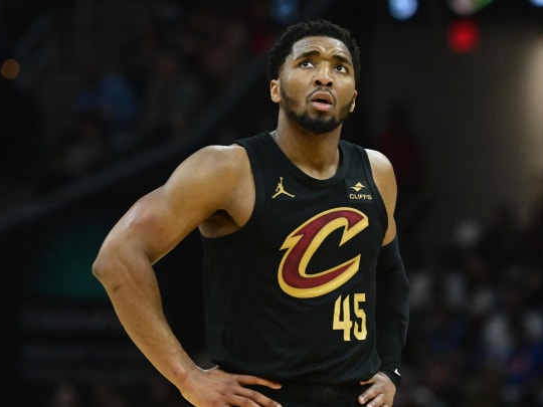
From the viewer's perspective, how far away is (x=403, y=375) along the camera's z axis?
83.4ft

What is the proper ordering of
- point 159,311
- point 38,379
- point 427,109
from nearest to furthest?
point 159,311
point 38,379
point 427,109

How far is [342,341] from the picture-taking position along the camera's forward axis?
9741mm

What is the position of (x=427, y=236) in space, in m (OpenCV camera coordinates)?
(1.84, 0.39, 32.74)

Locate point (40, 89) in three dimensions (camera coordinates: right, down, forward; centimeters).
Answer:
(-266, -131, 3208)

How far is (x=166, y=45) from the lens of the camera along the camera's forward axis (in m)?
31.2

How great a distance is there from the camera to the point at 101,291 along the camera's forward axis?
28449mm

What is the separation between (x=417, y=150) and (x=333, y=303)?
21708mm

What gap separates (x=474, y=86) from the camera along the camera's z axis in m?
34.0

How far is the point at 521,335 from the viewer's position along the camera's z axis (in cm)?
2508

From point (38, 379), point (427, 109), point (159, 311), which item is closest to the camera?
point (159, 311)

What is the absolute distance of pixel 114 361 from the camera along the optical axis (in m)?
28.3

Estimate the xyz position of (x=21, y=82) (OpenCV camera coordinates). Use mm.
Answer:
(-2830, -1367, 31549)

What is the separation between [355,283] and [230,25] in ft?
67.8

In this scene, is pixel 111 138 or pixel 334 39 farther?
pixel 111 138

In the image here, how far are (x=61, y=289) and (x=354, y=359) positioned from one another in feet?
62.6

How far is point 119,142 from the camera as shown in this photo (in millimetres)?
29651

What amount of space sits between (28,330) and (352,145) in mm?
18424

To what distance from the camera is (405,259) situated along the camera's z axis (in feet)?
104

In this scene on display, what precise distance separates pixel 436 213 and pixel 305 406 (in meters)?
23.4

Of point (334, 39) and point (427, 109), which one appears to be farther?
point (427, 109)

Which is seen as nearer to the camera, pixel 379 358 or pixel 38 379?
pixel 379 358

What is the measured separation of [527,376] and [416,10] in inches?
297
